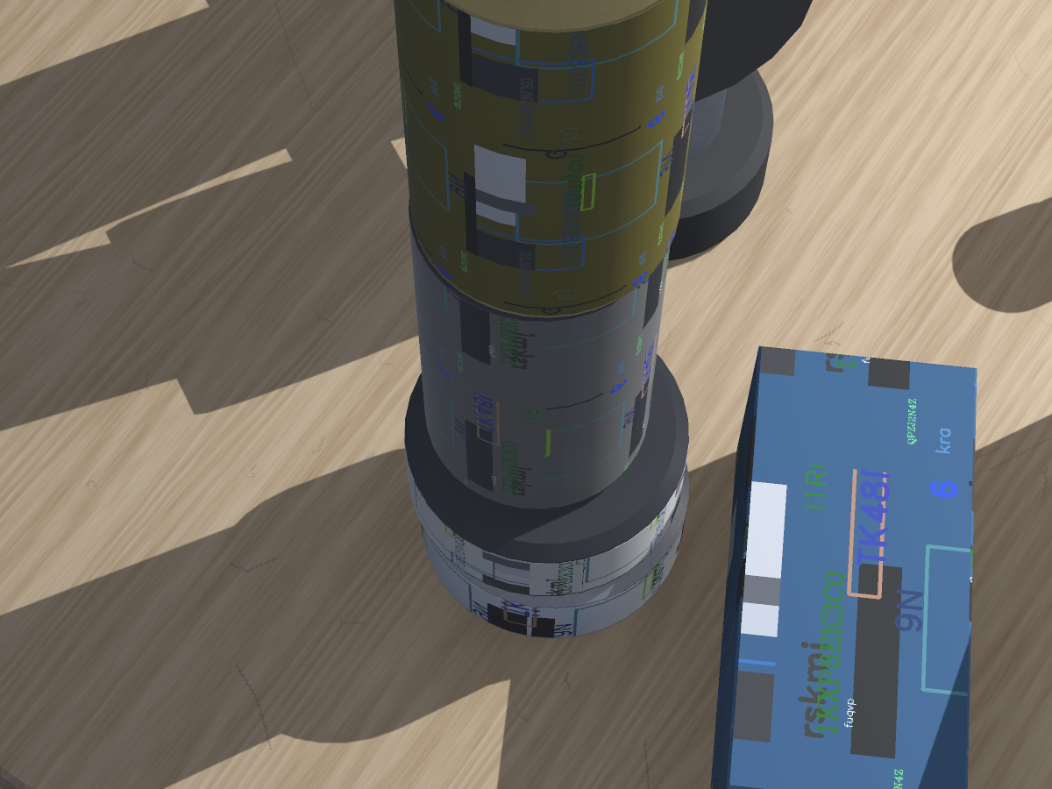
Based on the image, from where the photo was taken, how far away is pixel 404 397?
727mm

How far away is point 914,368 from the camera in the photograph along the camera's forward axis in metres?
0.649

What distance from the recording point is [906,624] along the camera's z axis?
612mm

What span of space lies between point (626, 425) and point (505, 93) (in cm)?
18.3

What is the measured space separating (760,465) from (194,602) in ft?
0.622

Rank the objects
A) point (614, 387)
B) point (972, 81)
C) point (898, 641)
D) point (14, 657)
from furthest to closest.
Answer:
point (972, 81) > point (14, 657) > point (898, 641) > point (614, 387)

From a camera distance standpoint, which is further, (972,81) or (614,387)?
(972,81)

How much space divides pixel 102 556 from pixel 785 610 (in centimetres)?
22.7

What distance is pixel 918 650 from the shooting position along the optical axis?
1.997ft

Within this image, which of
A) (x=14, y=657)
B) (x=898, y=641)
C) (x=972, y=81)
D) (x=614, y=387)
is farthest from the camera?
(x=972, y=81)

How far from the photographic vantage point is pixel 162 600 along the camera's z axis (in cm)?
69.4

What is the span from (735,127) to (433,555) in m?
0.180

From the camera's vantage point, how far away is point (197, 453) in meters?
0.718

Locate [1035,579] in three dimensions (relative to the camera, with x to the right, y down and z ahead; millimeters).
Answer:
(164, 59, 699)

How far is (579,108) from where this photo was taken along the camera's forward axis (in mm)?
440

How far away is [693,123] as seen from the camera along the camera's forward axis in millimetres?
708

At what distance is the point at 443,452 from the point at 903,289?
0.202 meters

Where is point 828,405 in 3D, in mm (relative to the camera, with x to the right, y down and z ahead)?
(90, 3, 643)

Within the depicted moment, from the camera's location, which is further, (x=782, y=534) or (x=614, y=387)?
(x=782, y=534)

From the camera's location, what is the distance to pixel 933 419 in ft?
2.105

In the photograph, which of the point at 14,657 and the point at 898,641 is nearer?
the point at 898,641

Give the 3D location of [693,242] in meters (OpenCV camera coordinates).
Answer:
(0.057, -0.052, 0.740)

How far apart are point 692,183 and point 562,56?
0.305 meters
